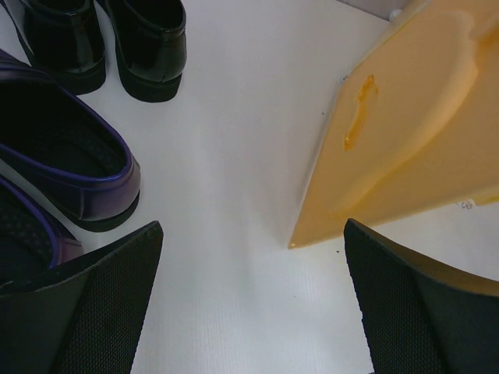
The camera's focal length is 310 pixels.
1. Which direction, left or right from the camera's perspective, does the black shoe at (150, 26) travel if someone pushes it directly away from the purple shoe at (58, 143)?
right
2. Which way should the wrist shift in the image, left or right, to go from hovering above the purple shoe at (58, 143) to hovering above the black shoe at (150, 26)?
right
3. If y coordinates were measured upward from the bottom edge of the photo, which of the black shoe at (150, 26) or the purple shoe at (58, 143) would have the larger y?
the black shoe
